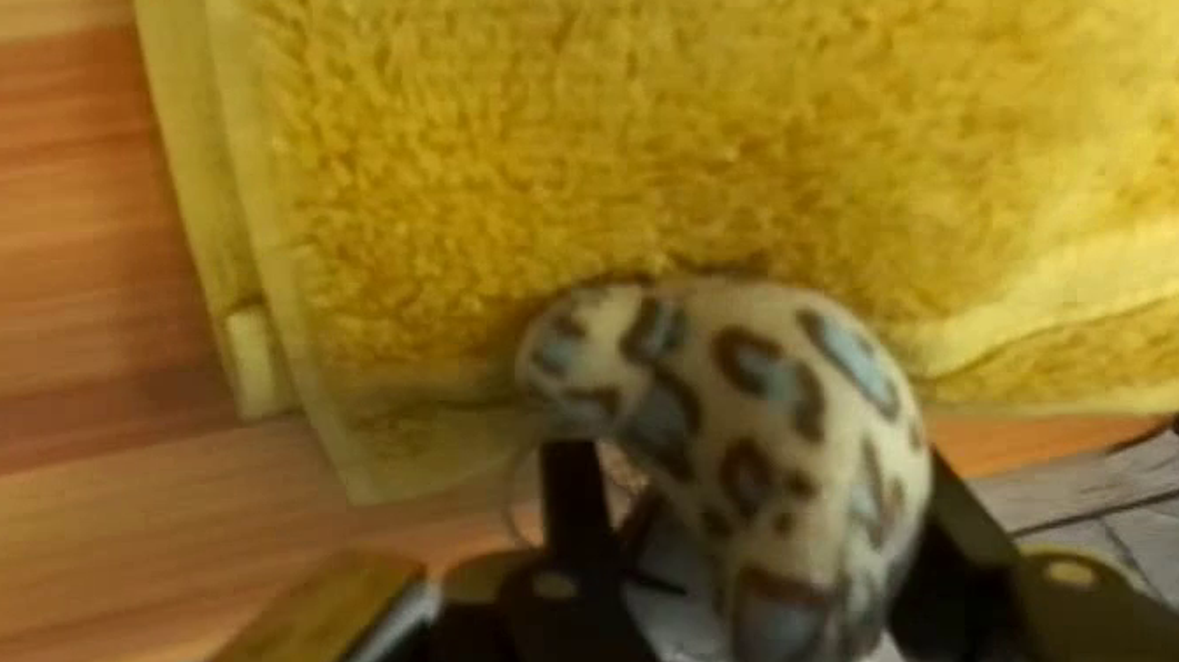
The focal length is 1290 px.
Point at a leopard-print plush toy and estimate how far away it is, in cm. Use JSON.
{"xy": [773, 438], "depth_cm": 13.1}
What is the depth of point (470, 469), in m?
0.167
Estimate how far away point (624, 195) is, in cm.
13.9
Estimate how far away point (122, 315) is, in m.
0.152
